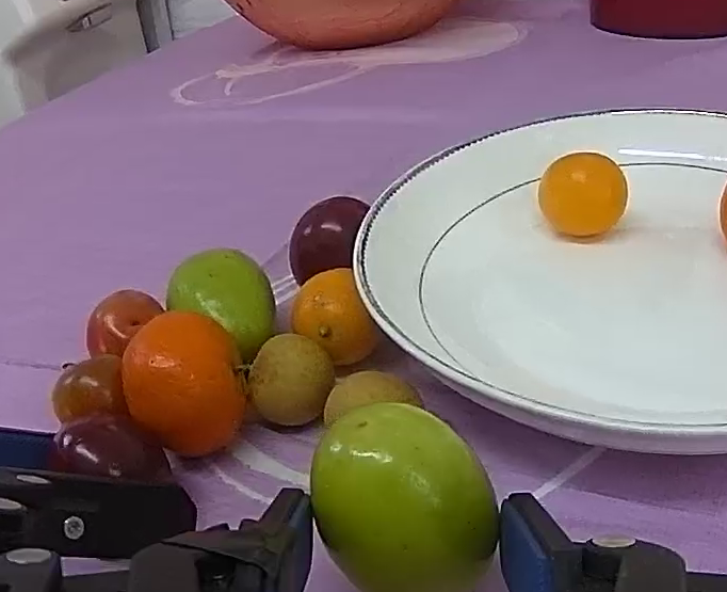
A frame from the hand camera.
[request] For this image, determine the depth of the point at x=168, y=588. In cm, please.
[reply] about 8.2 centimetres
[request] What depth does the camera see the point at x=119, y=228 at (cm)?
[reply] about 38.7 centimetres
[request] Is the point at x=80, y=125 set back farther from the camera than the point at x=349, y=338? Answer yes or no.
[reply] yes
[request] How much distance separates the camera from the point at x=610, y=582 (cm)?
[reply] about 9.4 centimetres
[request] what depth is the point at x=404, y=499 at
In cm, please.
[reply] about 12.7 centimetres
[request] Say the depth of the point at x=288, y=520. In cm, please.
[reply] about 11.9 centimetres
